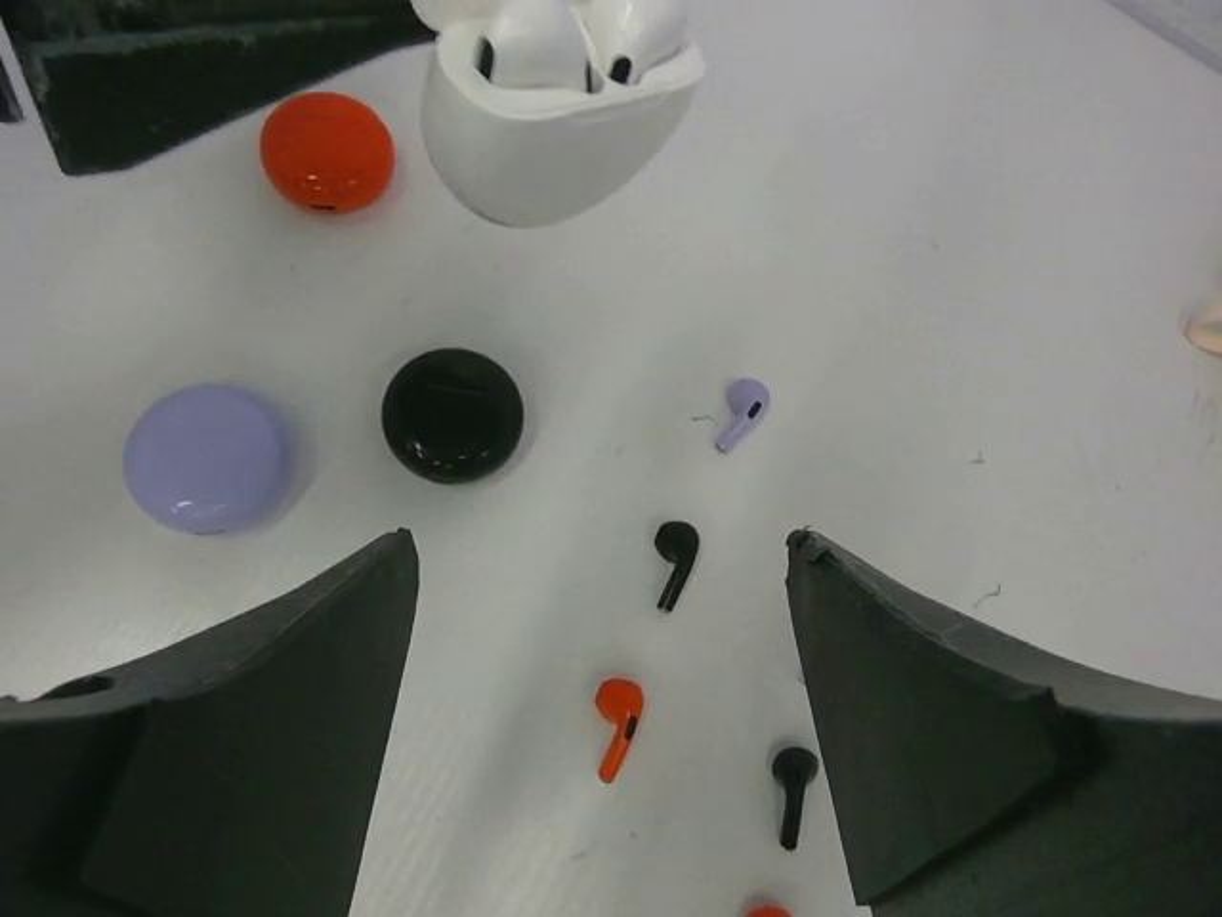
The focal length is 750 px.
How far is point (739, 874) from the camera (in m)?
0.245
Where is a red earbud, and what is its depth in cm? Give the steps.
Location: (625, 725)
Endpoints: (620, 679), (620, 770)
Apparent size = 770 - 679 = 91 px
Real size ≈ 2.9 cm
Depth = focal length · real size / apparent size = 750 · 2.9 / 91 = 23.9 cm
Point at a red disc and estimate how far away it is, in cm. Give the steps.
Location: (327, 151)
Endpoints: (260, 152), (394, 152)
Apparent size = 394 - 260 = 134 px
Real size ≈ 4.8 cm
Depth = focal length · real size / apparent size = 750 · 4.8 / 134 = 26.9 cm
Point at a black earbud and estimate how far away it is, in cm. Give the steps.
Location: (674, 560)
Endpoints: (676, 522), (676, 602)
Apparent size = 602 - 522 = 80 px
Real size ≈ 2.9 cm
Depth = focal length · real size / apparent size = 750 · 2.9 / 80 = 27.2 cm
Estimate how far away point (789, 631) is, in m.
0.276
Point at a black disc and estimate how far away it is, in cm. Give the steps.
Location: (453, 415)
Endpoints: (382, 416), (522, 416)
Apparent size = 522 - 382 = 140 px
Real size ≈ 4.7 cm
Depth = focal length · real size / apparent size = 750 · 4.7 / 140 = 25.2 cm
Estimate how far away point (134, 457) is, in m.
0.228
